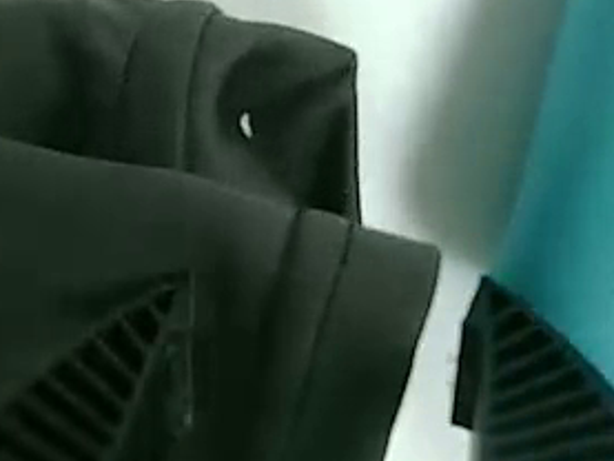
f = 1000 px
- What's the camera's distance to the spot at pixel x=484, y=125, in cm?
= 15
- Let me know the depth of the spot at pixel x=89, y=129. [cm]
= 13
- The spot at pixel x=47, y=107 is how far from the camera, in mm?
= 134
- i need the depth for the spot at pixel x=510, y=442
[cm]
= 10
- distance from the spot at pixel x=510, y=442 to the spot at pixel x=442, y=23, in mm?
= 67
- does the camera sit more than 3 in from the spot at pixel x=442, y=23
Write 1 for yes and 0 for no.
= 1
